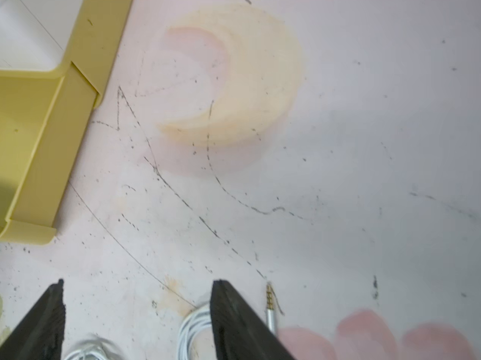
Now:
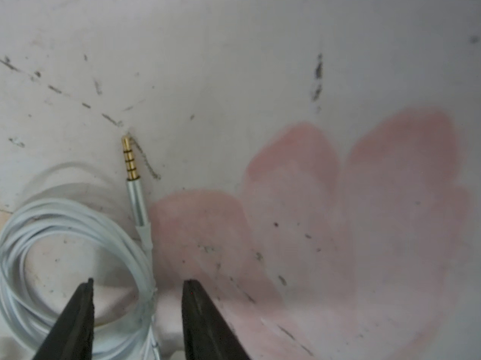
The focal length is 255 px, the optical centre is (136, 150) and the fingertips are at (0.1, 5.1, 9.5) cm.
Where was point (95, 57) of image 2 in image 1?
[257, 243]
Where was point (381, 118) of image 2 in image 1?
[419, 322]
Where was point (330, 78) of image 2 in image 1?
[383, 290]
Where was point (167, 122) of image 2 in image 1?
[291, 285]
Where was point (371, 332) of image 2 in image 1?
out of view
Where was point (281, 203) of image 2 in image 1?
[361, 357]
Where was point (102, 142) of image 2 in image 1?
[254, 284]
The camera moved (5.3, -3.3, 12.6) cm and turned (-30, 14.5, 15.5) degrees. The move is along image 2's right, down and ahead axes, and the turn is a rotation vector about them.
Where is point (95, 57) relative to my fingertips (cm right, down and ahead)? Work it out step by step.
In image 1: (257, 243)
Lens distortion: small
Without the rotation = (257, 243) rotated by (30, -14.5, -15.5) degrees = (184, 80)
Parallax in x = 184 - 95 = 89 px
Pixels from centre = 184 - 136 = 48 px
Depth = (focal length · move right - pixels from centre · move ahead) / parallax = (255 · 5.3 - 48 · 12.6) / 89 = (1351.5 - 604.8) / 89 = 746.7 / 89 = 8.4 cm
Right of the camera ≈ -1.4 cm
Down from the camera ≈ -2.9 cm
Offset = (right, down, depth) - fingertips = (-1.4, -2.9, 8.4) - (0.1, 5.1, 9.5) = (-1.5, -8.0, -1.1) cm
Between the fingers? no
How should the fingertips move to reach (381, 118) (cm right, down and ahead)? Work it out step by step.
In image 1: (419, 322)
Lens distortion: small
Without the rotation = (419, 322) rotated by (30, -14.5, -15.5) degrees = (295, 105)
Parallax in x = 295 - 381 = -86 px
Pixels from centre = 295 - 136 = 159 px
Depth = (focal length · move right - pixels from centre · move ahead) / parallax = (255 · 5.3 - 159 · 12.6) / (-86) = (1351.5 - 2003.4) / (-86) = -651.9 / (-86) = 7.6 cm
Right of the camera = (x - centre x) · depth / focal length = (381 - 136) · 7.6 / 255 = 7.3 cm
Down from the camera = (y - centre y) · depth / focal length = (118 - 150) · 7.6 / 255 = -1.0 cm
Offset = (right, down, depth) - fingertips = (7.3, -1.0, 7.6) - (0.1, 5.1, 9.5) = (7.2, -6.1, -1.9) cm
Between the fingers? no
